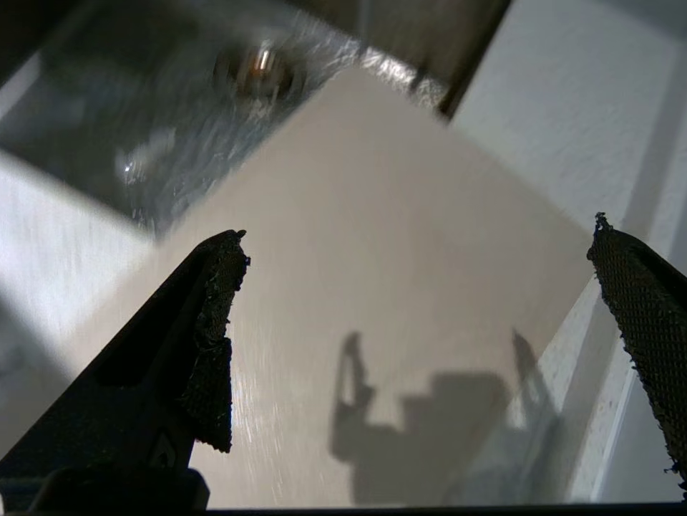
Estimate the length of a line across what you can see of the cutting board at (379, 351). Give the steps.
Actual size ≈ 24.6 cm
Edge pixels: (208, 195), (480, 444)
Apparent size = √((480 − 208)² + (444 − 195)²) = 369 px
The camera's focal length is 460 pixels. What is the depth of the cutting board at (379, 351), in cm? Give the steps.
Distance from the camera = focal length × actual size / apparent size = 460 × 24.6 / 369 = 30.7 cm
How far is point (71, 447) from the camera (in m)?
0.058
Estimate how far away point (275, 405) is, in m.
0.285
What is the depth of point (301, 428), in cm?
28.4
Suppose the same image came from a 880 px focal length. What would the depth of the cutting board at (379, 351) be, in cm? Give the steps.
Distance from the camera = focal length × actual size / apparent size = 880 × 24.6 / 369 = 58.7 cm
